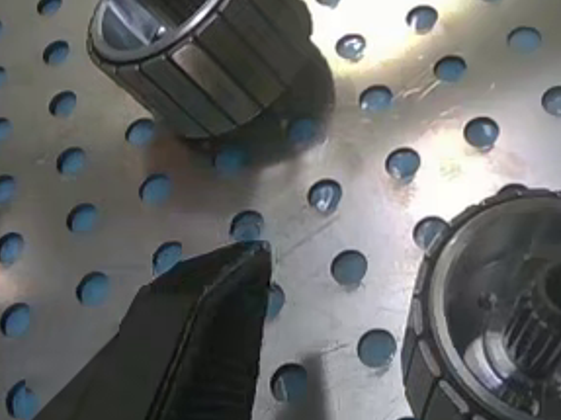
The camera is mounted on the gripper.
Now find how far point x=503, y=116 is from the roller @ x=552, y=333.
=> ~5.5 cm.
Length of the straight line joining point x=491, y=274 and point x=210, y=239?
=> ~5.8 cm.
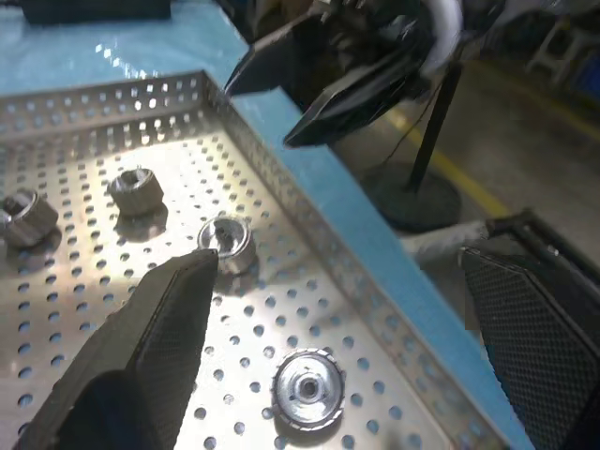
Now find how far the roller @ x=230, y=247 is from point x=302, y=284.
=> ~5.3 cm.
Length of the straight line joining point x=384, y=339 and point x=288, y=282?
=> ~6.9 cm.
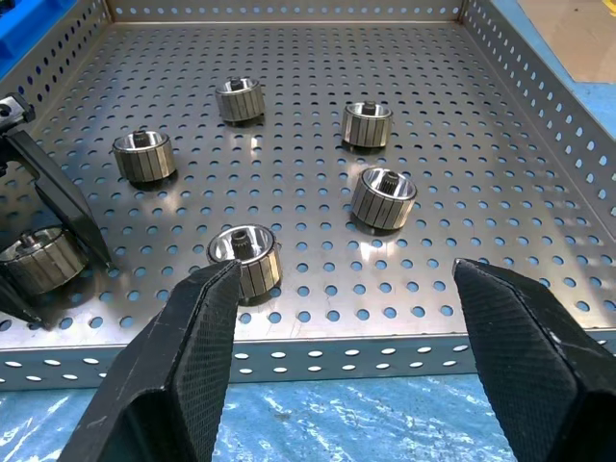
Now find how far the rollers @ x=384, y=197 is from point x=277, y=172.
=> ~8.5 cm.
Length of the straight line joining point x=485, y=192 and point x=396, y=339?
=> ~15.4 cm.
